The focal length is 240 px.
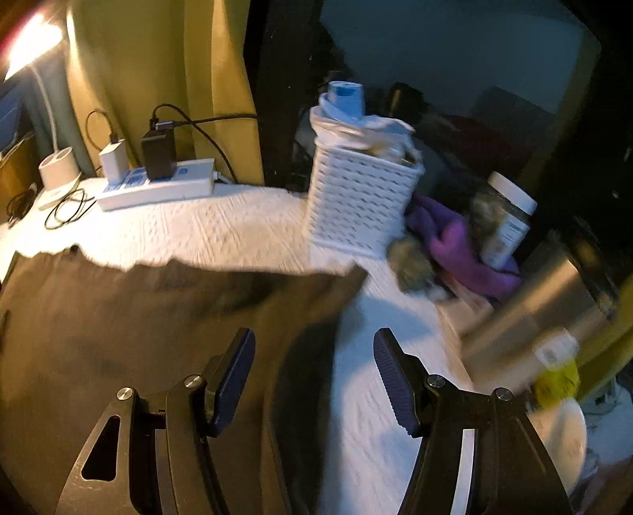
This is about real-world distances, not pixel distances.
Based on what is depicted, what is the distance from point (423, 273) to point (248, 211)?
216 mm

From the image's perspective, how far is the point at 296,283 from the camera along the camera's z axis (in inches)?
8.30

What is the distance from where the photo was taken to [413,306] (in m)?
0.233

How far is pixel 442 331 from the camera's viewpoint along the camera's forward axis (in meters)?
0.216

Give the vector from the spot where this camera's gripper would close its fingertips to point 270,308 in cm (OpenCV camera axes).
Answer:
(-3.6, -0.4, 6.7)

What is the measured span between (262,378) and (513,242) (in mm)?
309

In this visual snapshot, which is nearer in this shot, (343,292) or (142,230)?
(343,292)

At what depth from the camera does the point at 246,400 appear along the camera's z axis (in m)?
0.138

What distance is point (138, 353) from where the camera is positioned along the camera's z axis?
0.486ft

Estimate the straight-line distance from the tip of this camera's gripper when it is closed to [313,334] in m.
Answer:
0.046

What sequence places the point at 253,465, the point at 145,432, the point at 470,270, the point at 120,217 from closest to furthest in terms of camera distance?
the point at 145,432 → the point at 253,465 → the point at 470,270 → the point at 120,217

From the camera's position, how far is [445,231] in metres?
0.229

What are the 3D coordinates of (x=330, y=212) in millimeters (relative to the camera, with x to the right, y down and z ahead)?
(18, -56, 240)

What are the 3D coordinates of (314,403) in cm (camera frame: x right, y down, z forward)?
(0.1, 9.5, 15.5)

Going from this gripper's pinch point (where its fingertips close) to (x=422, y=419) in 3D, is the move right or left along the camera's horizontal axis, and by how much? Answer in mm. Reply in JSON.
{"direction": "right", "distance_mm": 31}

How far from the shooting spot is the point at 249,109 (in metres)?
0.228

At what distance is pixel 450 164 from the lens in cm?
38.1

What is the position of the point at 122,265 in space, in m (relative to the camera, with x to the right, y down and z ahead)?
(-0.210, -0.004, 0.208)

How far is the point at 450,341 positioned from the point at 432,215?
151mm

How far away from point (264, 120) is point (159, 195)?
0.562 ft

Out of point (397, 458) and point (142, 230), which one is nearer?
point (397, 458)

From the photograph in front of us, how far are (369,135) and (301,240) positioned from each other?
13.9 cm

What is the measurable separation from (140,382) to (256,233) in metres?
0.196

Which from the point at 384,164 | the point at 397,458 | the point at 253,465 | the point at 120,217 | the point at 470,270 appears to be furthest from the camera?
the point at 120,217

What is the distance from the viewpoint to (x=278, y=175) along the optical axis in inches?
12.46

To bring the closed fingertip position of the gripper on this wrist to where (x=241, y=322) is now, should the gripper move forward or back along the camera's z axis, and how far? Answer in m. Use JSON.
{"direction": "forward", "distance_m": 0.057}

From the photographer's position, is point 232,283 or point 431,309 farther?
point 431,309
